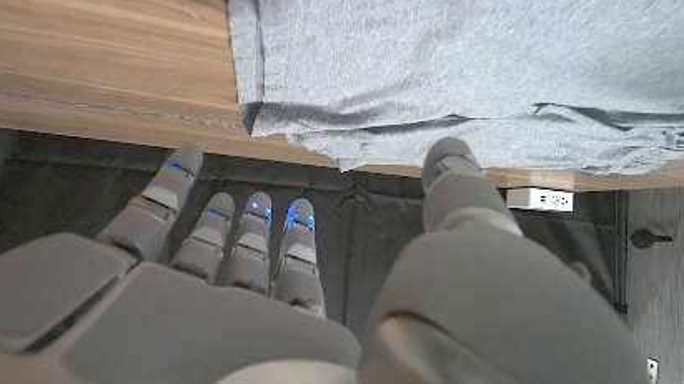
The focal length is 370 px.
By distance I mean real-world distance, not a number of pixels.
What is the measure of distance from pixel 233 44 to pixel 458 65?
165 mm

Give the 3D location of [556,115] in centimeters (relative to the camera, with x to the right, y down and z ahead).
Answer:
(19.8, -6.7, 39.1)

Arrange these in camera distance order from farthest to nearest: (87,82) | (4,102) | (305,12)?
(4,102), (87,82), (305,12)

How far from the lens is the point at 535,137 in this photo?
1.553 ft

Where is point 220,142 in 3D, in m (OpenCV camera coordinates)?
(-0.216, -0.082, 0.622)

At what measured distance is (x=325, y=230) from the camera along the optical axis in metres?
0.824

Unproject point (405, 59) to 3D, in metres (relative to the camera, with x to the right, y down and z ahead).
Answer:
(0.043, -0.089, 0.278)

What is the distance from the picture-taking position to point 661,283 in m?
1.890

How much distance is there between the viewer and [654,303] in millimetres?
1901

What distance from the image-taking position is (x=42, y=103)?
17.10 inches

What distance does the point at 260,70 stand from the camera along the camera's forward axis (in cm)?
30.3

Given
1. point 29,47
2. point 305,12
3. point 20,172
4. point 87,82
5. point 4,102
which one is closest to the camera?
point 305,12

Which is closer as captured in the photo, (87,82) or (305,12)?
(305,12)

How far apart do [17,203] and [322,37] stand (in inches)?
27.57

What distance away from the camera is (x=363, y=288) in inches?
33.49

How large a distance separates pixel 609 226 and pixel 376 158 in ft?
2.714

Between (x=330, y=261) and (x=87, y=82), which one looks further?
(x=330, y=261)

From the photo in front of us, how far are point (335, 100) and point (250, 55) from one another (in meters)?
0.113

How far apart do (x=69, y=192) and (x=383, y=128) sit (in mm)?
612

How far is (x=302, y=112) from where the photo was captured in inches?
15.28

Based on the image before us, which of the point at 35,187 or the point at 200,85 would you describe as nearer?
the point at 200,85

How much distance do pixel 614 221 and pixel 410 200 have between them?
0.625m

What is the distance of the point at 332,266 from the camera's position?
32.41 inches
